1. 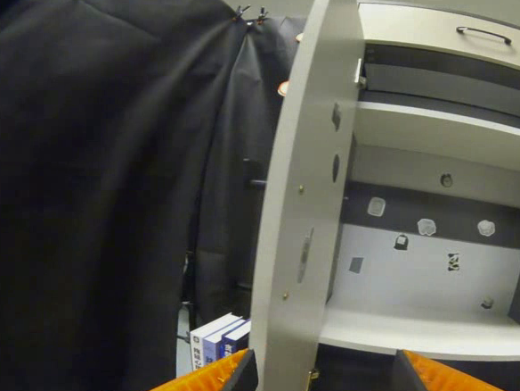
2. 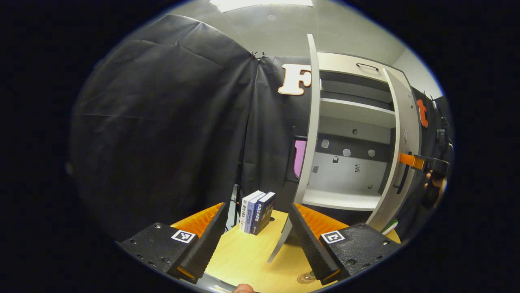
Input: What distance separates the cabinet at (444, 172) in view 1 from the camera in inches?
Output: 22.7 in.
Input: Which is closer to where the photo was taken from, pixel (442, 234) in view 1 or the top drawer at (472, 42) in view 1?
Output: The top drawer at (472, 42) in view 1.
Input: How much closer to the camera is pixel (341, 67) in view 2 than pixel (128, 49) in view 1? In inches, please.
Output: 5.6 in.
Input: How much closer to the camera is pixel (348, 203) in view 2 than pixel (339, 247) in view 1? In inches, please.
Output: 11.0 in.
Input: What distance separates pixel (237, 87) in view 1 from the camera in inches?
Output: 32.5 in.
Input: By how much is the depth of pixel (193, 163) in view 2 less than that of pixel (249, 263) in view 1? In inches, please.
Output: 11.7 in.
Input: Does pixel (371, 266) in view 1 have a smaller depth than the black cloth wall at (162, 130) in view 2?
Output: No.
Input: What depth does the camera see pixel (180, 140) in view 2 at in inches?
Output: 16.9 in.
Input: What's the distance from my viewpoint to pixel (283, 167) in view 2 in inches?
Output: 31.1 in.
